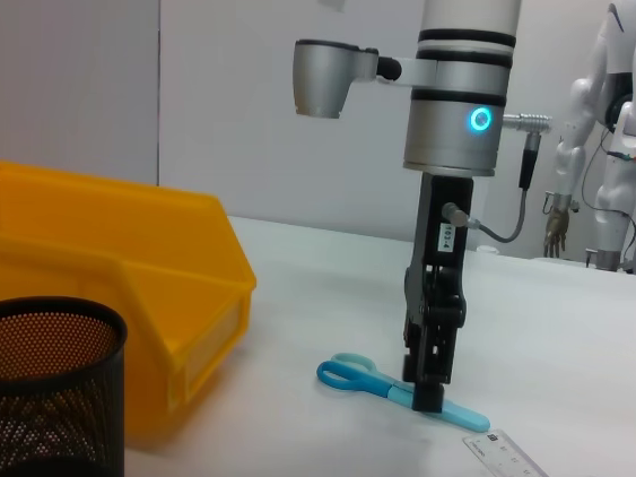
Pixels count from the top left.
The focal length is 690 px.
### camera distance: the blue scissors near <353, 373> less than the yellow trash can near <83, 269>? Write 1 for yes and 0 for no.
0

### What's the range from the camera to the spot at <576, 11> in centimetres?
approximately 226.5 cm

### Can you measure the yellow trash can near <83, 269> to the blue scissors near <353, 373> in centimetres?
approximately 21.0 cm

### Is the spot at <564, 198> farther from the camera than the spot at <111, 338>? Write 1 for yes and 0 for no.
1

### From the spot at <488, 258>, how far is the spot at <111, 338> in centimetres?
approximately 54.4 cm

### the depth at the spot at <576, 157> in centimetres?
approximately 227.6 cm

